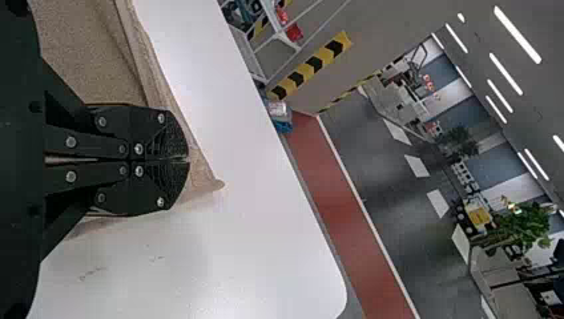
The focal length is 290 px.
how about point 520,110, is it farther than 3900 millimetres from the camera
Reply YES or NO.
YES
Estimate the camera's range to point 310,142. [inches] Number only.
110.7
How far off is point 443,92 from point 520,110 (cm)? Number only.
536.0
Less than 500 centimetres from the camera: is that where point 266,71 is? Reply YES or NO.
YES
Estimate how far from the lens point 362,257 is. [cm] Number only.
242.4
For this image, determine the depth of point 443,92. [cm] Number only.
1265.8
